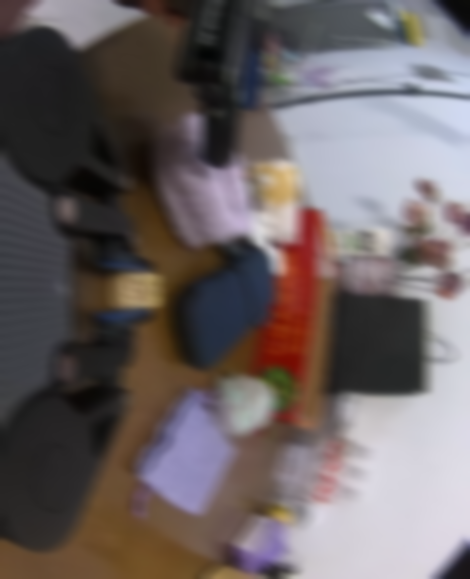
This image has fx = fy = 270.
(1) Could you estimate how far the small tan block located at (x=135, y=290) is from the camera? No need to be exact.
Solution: 12 centimetres
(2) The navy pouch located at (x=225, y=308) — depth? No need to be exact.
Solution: 22 centimetres
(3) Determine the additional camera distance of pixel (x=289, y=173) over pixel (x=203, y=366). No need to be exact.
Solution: 10 centimetres
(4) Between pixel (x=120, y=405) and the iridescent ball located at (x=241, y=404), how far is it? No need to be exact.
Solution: 16 centimetres
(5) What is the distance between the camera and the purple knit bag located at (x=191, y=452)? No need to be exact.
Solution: 22 centimetres
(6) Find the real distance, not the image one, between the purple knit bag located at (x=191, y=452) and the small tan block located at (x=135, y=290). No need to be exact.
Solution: 18 centimetres
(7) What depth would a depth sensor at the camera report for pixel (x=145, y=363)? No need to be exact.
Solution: 18 centimetres
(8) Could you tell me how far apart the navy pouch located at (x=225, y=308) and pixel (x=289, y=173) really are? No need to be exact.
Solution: 20 centimetres
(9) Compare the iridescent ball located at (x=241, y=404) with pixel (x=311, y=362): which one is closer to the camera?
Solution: the iridescent ball located at (x=241, y=404)
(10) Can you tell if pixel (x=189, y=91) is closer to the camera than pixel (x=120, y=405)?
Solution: no
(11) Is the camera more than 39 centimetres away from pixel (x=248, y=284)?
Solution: no
